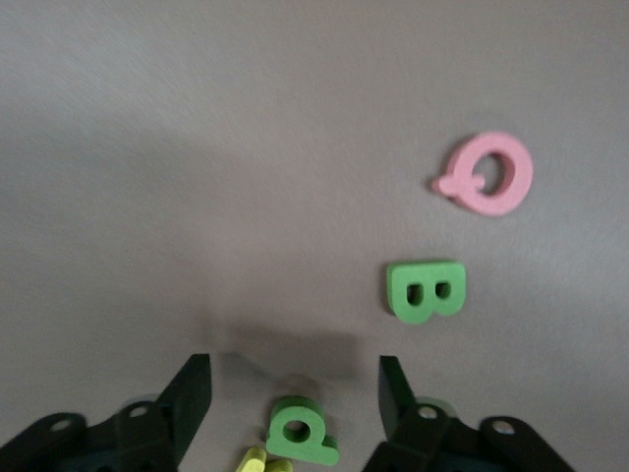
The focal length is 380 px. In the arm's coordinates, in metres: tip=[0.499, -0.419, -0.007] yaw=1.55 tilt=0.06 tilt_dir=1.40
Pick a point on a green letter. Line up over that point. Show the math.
Green letter: at (300, 433)
Going straight down, the gripper lands at: (293, 379)
Error right in the image: about 0.002 m
Error up in the image: about -0.024 m
Image right, in the arm's axes = (cos(yaw), sin(yaw)) = (cos(1.55), sin(1.55)) = (0.021, 1.000)
Image up, in the arm's axes = (-sin(yaw), cos(yaw)) = (-1.000, 0.021)
Move = error right * image right + error up * image up = 0.002 * (0.021, 1.000) + (-0.024) * (-1.000, 0.021) = (0.024, 0.001) m
Target = tip + move = (0.499, -0.419) + (0.024, 0.001) = (0.523, -0.418) m
Length of the move = sqrt(0.024^2 + 0.001^2) = 0.024 m
Lined up before moving (within 0.02 m)? 0.024 >= 0.02, so no
